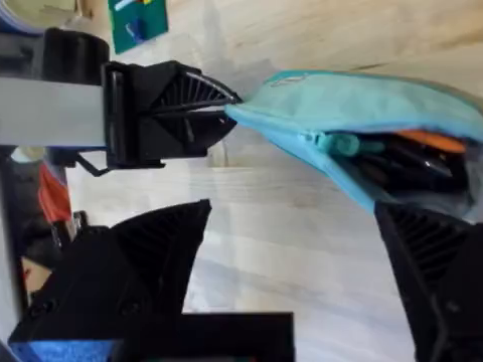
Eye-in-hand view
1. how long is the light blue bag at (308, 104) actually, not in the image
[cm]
~19.5 cm
